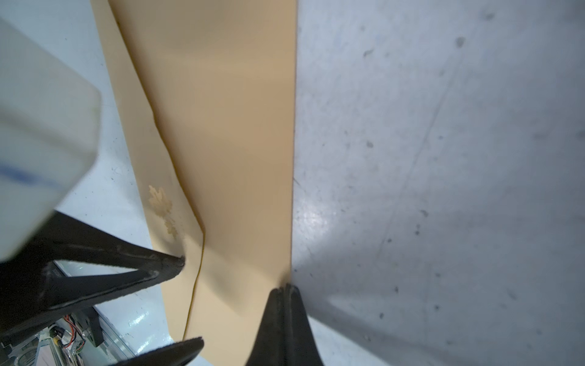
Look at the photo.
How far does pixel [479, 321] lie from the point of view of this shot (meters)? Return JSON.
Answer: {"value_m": 0.06}
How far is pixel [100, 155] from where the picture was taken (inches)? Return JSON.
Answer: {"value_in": 6}
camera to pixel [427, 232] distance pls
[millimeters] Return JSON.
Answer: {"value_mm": 63}
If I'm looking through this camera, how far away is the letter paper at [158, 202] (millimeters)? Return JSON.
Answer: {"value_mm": 129}
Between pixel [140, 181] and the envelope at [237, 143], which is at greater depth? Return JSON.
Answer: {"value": "pixel [140, 181]"}
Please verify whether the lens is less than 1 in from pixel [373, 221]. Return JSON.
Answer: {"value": false}
